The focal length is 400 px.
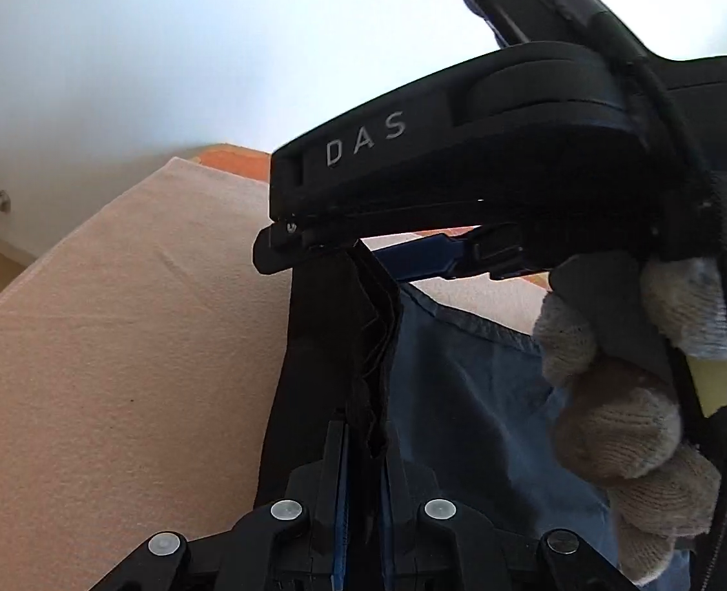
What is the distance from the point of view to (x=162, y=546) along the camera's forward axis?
59mm

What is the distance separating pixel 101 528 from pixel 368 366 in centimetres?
11.0

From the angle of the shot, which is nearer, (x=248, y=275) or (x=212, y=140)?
(x=248, y=275)

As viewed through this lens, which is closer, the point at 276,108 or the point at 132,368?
the point at 132,368

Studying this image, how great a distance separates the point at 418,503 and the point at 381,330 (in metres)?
0.072

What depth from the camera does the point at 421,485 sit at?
0.276 ft

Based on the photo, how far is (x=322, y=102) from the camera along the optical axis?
36.4 cm

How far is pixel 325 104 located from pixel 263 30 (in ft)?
0.342

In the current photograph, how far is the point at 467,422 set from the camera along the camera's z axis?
0.176 metres

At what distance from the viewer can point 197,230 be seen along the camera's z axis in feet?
0.792

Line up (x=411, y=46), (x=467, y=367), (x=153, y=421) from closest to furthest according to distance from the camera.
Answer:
(x=153, y=421)
(x=467, y=367)
(x=411, y=46)

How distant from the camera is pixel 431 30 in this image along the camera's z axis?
0.303 metres

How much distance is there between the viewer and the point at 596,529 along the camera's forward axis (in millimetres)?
145

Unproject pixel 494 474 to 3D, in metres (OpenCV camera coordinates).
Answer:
(0.058, 0.078, 0.157)

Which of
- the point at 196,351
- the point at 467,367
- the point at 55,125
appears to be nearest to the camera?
the point at 196,351

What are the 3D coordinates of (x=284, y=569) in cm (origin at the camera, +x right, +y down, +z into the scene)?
(-1.5, 5.1, 6.1)

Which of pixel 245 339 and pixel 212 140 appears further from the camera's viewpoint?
pixel 212 140

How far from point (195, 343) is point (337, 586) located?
0.135 meters

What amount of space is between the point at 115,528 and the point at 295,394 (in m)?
0.088

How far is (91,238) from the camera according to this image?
20.4cm

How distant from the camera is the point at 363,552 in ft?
0.320

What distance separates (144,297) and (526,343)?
0.226 meters

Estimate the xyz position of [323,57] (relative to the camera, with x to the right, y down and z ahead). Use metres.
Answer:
(-0.039, -0.232, 0.335)
